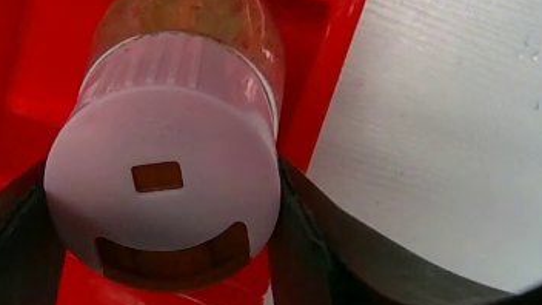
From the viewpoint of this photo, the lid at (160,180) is 4.5 in away.
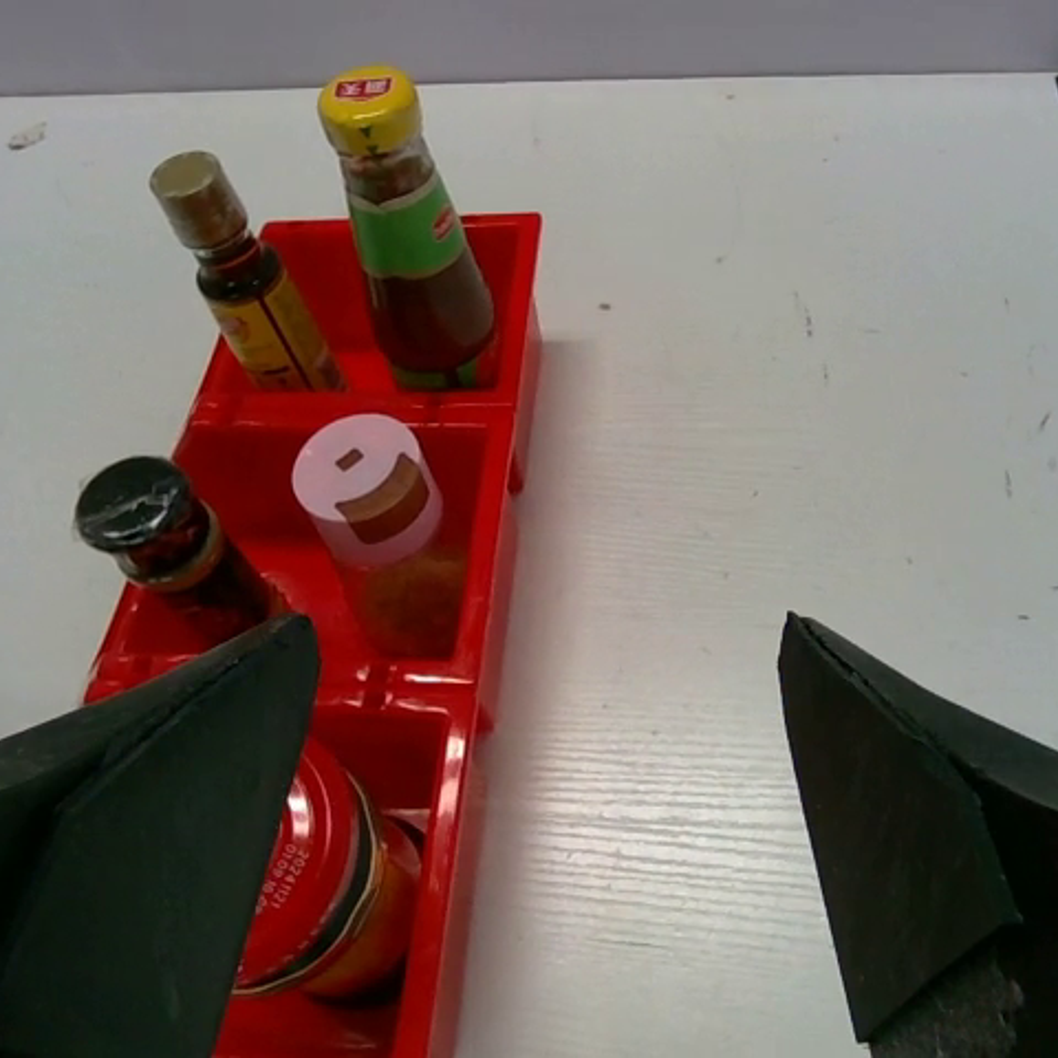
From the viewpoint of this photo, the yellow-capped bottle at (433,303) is 13.2 in away.
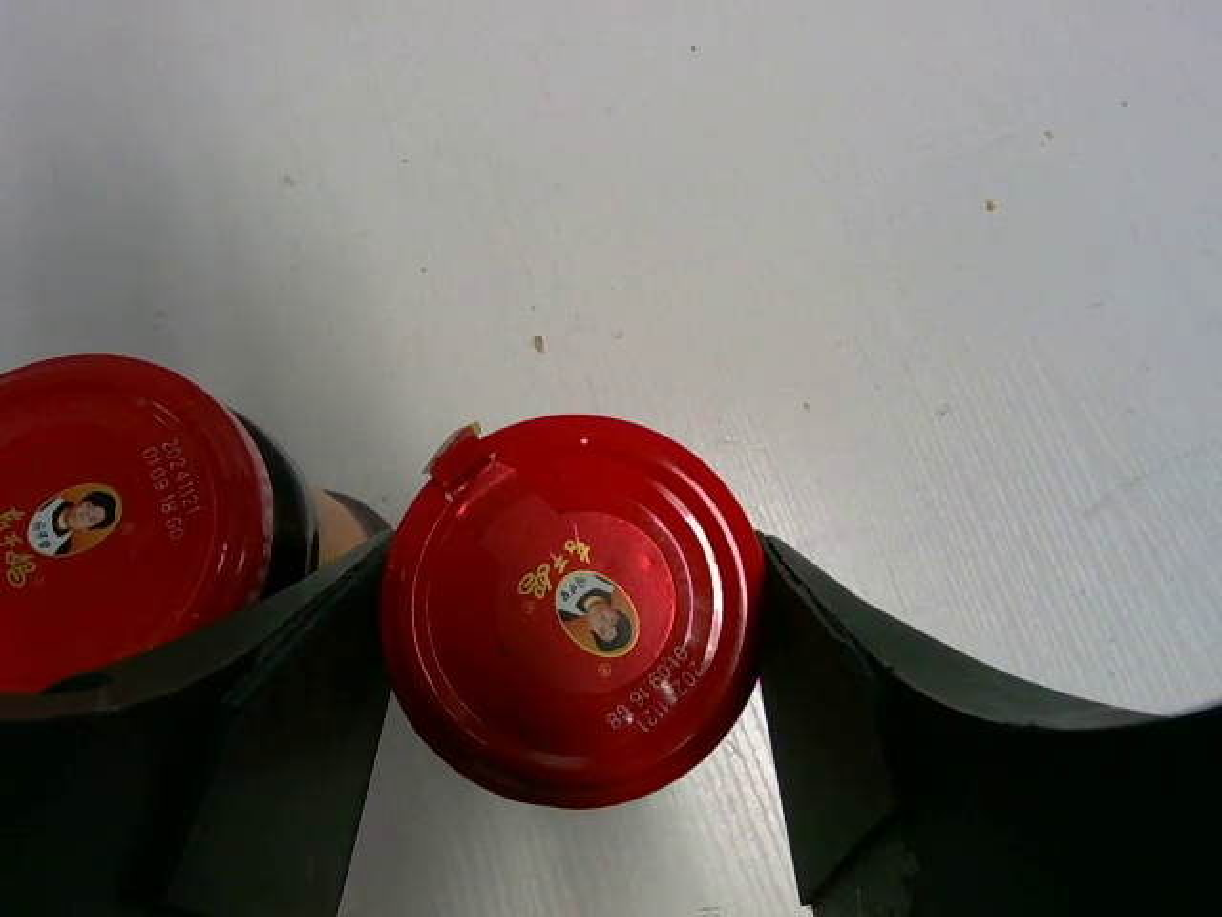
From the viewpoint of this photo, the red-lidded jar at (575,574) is 4.7 in away.
